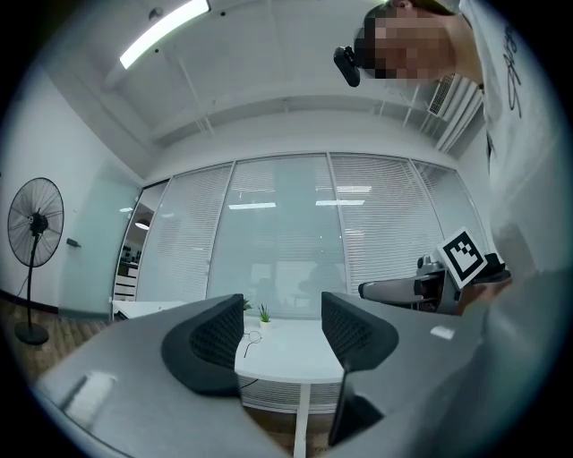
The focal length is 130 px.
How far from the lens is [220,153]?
5.163 feet

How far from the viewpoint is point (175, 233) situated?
46.79 inches

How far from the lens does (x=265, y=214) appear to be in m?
1.14

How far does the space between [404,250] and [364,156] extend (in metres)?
1.06

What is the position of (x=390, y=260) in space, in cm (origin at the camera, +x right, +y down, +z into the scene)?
(78.5, 24.7, 86.2)

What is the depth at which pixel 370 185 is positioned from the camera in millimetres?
1134

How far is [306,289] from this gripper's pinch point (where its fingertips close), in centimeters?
86.3

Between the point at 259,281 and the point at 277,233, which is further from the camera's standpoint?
the point at 277,233

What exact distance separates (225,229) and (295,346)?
101.6 cm

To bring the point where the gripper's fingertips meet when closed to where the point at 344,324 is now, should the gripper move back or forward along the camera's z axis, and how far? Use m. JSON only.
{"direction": "back", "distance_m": 0.045}

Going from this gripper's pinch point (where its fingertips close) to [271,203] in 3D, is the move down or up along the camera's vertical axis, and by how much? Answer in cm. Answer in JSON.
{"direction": "up", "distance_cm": 27.0}

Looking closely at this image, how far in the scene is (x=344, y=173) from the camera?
3.995 feet

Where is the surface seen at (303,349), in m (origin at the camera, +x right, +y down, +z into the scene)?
(0.064, 0.455, 0.404)

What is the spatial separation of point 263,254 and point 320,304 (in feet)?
1.77

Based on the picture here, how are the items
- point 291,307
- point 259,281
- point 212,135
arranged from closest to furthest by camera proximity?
point 291,307, point 259,281, point 212,135

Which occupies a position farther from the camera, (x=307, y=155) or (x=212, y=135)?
(x=212, y=135)

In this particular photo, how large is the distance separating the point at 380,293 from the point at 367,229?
993mm

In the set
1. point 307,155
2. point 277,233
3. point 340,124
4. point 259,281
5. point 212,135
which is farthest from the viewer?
point 212,135

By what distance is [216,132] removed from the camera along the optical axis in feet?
6.05

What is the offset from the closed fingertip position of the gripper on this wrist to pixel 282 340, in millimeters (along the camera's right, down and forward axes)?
(-27, 426, 370)

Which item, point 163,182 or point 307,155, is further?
point 163,182

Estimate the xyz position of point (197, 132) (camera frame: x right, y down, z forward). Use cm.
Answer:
(-169.0, -180.8, 196.7)

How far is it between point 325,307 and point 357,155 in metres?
1.67

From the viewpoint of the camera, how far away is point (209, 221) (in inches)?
46.49

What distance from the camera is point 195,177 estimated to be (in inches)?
58.35

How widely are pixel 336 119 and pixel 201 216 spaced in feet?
7.26

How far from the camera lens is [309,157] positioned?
1.34 meters
